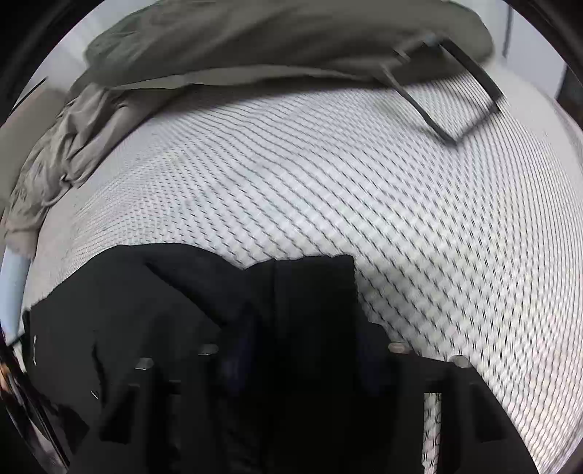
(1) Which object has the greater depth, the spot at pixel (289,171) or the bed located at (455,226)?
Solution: The spot at pixel (289,171).
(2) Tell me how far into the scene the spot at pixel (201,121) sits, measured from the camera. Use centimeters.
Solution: Roughly 31.2 centimeters.
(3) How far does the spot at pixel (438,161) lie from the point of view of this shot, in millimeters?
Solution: Roughly 181 millimeters.
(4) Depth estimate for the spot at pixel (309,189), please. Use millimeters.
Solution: Roughly 196 millimeters.
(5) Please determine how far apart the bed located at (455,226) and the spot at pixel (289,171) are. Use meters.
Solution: Roughly 0.162 meters.
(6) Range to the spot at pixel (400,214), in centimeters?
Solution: Roughly 16.8 centimeters.
